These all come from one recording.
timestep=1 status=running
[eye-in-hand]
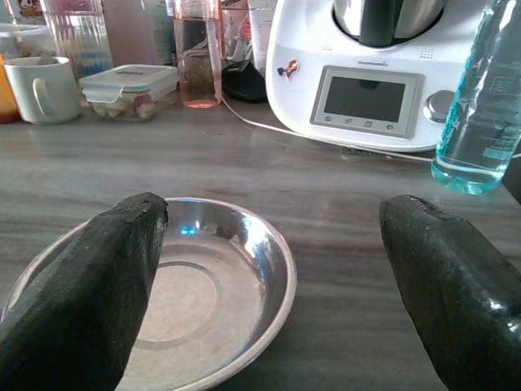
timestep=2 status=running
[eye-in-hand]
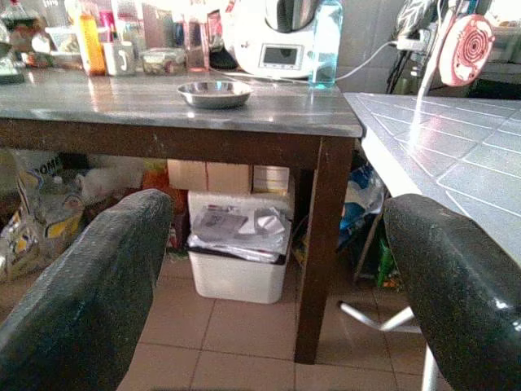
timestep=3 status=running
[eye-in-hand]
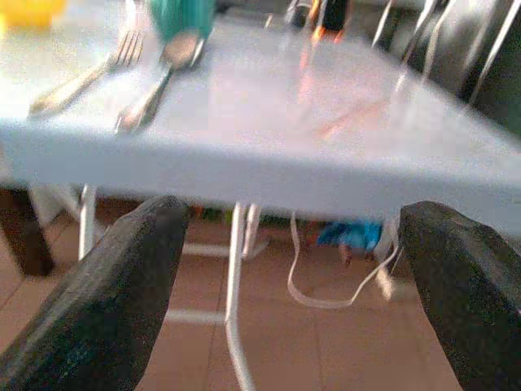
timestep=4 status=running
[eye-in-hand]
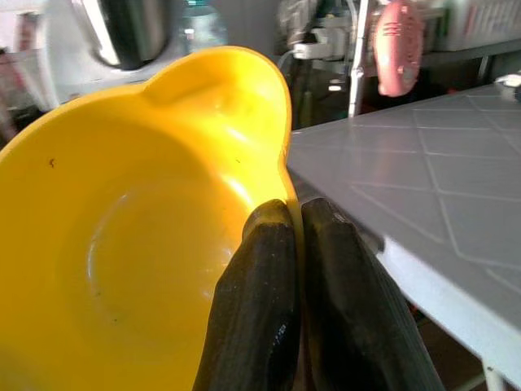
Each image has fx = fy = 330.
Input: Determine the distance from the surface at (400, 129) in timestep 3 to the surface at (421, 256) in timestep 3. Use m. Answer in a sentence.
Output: A straight line from the surface at (400, 129) in timestep 3 to the surface at (421, 256) in timestep 3 would be 0.205 m long.
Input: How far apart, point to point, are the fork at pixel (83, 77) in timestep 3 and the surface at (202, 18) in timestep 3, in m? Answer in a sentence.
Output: The Euclidean distance from the fork at pixel (83, 77) in timestep 3 to the surface at (202, 18) in timestep 3 measures 0.180 m.
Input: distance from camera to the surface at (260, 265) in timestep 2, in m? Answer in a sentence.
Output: By my estimate, the surface at (260, 265) in timestep 2 is 1.030 m from the camera.
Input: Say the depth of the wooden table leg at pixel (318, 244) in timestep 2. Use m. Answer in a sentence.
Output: The image puts the wooden table leg at pixel (318, 244) in timestep 2 at a depth of 0.732 m.
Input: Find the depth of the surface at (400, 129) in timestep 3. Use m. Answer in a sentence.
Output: The z-distance from the camera to the surface at (400, 129) in timestep 3 is 0.269 m.
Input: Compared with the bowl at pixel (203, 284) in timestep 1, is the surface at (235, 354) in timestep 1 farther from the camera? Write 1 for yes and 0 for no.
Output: 0
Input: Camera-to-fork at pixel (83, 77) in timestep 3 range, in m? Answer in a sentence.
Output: The estimated depth of the fork at pixel (83, 77) in timestep 3 from the camera is 0.267 m.
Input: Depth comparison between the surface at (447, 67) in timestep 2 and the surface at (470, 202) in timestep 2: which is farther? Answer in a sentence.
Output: Checking the surface at (447, 67) in timestep 2 against the surface at (470, 202) in timestep 2, the farther from the camera turns out to be the surface at (447, 67) in timestep 2.
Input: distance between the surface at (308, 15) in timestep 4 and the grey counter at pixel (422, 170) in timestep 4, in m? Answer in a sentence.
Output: distance from the surface at (308, 15) in timestep 4 to the grey counter at pixel (422, 170) in timestep 4 is roughly 0.473 m
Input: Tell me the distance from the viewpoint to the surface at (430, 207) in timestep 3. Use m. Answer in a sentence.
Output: Seen from the camera, the surface at (430, 207) in timestep 3 lies at a depth of 0.092 m.
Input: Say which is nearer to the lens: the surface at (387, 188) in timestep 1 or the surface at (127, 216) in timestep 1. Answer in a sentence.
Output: Of the surface at (127, 216) in timestep 1 and the surface at (387, 188) in timestep 1, the one nearer the lens is the surface at (127, 216) in timestep 1.
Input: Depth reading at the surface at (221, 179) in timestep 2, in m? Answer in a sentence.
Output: Relative to the camera, the surface at (221, 179) in timestep 2 sits at a depth of 1.196 m.
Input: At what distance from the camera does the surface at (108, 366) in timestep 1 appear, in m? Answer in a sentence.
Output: In camera coordinates, the surface at (108, 366) in timestep 1 has a depth of 0.064 m.
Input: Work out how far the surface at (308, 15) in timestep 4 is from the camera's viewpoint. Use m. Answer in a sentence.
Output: The camera is separated from the surface at (308, 15) in timestep 4 by 0.703 m.
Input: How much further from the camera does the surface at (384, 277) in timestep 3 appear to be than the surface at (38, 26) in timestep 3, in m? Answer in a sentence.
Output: Seen from the camera, the surface at (384, 277) in timestep 3 lies further off than the surface at (38, 26) in timestep 3 by about 0.712 m.
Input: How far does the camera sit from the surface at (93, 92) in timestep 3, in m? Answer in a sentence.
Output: Along the camera's viewing axis, the surface at (93, 92) in timestep 3 is 0.243 m out.
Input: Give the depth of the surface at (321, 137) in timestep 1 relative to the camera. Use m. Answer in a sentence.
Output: From where the picture was taken, the surface at (321, 137) in timestep 1 is about 0.417 m away.
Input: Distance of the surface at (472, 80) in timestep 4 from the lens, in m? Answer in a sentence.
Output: The surface at (472, 80) in timestep 4 has a depth from the camera of 0.897 m.
